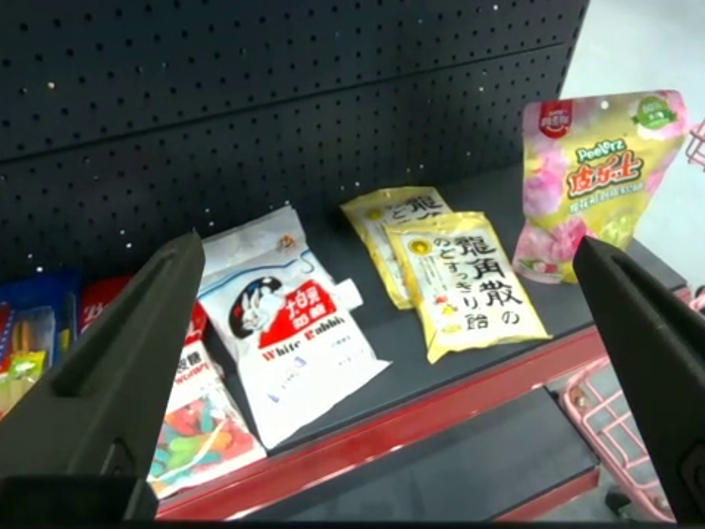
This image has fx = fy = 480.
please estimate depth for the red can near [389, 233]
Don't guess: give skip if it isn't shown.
skip
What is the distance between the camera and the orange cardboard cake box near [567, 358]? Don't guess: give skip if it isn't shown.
skip
For this image, determine the depth of pixel [13, 225].
49.0 centimeters.
Is the bags near [476, 279] less than 95 centimeters away from where the picture was taken? Answer yes or no. Don't guess: give skip if it isn't shown.
Yes.
Depth to pixel [315, 62], please.
51.0 centimeters.
